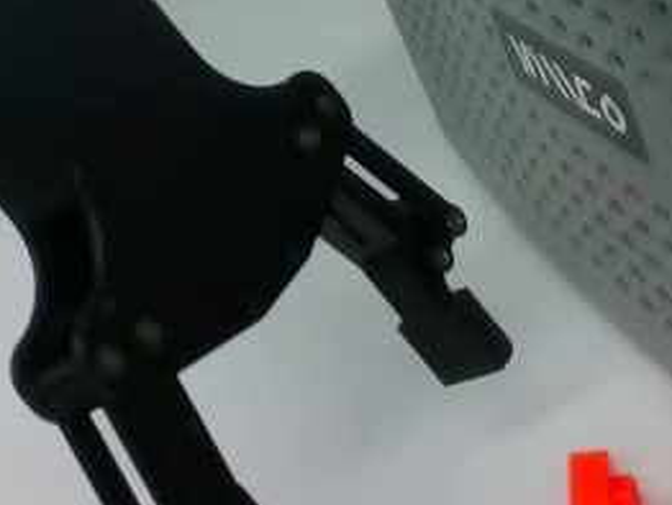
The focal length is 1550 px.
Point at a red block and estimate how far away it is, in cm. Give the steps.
Location: (601, 496)
Opposite edges: (570, 502), (639, 494)
Span in pixels = sqrt((639 - 570)^2 + (502 - 494)^2) = 69 px
Physical span ≈ 1.6 cm
Distance from the camera = focal length * physical span / span in pixels = 1550 * 1.6 / 69 = 35.9 cm
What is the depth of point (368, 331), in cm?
45.3
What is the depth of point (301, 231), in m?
0.31
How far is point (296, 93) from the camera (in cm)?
30.9
